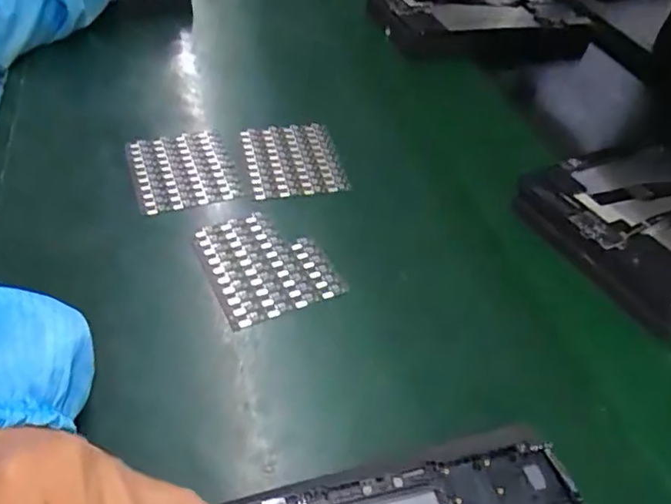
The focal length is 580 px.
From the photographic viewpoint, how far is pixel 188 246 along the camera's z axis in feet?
1.362

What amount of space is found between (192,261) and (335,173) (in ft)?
0.480

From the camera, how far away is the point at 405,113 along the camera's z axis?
2.237 ft

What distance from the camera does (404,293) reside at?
0.392 m

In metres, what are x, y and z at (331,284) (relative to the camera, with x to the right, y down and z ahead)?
(-0.003, 0.022, 0.398)

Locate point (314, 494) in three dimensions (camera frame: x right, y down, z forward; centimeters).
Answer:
(-1.0, 11.4, 27.3)

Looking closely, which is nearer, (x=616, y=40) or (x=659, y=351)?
(x=659, y=351)

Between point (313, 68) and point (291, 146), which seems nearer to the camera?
point (291, 146)

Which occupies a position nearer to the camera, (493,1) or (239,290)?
(239,290)

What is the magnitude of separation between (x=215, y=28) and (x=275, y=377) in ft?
2.037

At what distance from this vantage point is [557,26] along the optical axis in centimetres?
72.2

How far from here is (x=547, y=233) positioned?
45.0 centimetres

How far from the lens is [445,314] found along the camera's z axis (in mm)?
385

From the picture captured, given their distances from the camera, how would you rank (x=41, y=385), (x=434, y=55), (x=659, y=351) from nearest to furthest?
(x=41, y=385) → (x=659, y=351) → (x=434, y=55)

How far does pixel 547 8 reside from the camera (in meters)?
0.750

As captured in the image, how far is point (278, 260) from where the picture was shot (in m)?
0.410

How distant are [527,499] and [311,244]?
21.4cm

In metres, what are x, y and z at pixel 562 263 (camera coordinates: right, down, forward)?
(0.162, 0.009, 0.426)

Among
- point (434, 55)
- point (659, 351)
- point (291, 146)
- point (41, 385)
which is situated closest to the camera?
point (41, 385)

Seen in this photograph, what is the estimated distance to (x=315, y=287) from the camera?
0.396 meters

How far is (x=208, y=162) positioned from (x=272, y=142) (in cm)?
6.2

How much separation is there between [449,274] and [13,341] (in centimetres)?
26.6
